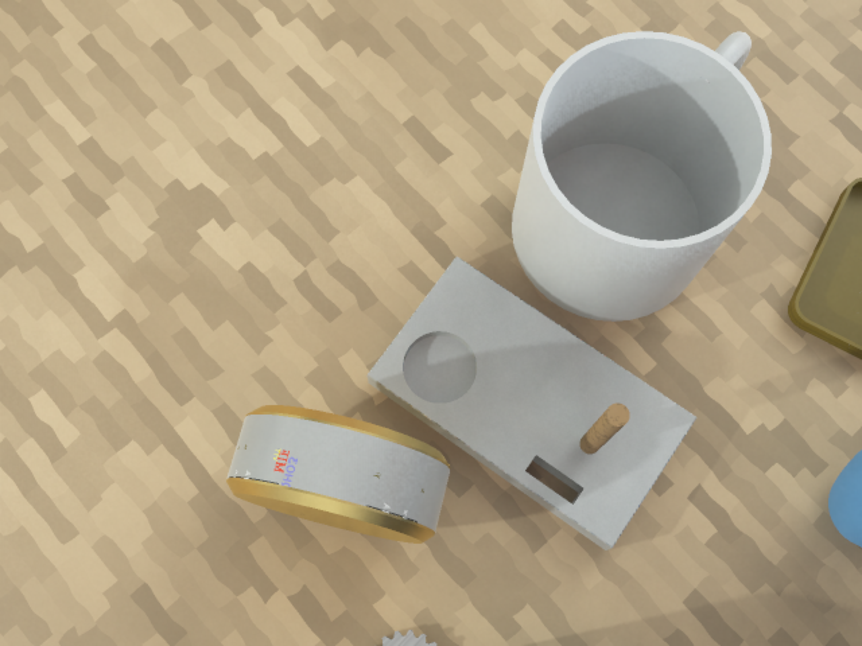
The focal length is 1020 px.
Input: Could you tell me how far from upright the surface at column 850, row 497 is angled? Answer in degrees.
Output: 7
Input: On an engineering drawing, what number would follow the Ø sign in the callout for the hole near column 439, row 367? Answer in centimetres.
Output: 3.3
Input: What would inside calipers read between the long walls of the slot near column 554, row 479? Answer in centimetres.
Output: 0.9
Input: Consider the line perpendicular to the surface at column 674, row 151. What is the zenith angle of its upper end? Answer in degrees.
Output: 90
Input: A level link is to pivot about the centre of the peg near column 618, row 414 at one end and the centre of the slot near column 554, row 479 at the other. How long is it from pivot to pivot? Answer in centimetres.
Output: 2.2
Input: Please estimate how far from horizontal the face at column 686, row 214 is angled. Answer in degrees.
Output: 0
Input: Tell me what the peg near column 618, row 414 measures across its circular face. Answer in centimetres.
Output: 0.9
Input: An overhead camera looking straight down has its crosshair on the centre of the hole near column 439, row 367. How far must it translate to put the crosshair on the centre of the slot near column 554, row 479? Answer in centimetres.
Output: 6.9
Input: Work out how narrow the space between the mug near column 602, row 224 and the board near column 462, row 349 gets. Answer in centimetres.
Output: 1.2
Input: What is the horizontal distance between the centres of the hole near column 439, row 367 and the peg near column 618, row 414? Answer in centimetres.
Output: 7.3
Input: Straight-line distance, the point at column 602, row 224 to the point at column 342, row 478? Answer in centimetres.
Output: 19.1
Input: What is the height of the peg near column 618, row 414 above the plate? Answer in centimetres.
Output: 6.6
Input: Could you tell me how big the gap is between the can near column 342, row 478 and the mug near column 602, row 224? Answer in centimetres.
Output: 9.4
